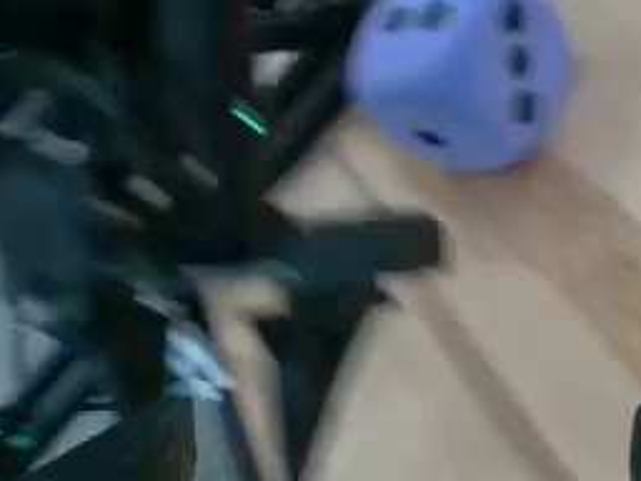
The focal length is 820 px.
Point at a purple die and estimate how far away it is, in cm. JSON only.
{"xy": [464, 66], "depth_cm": 37.2}
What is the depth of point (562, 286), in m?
0.37
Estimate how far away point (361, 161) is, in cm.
51.3
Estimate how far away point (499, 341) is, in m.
0.38
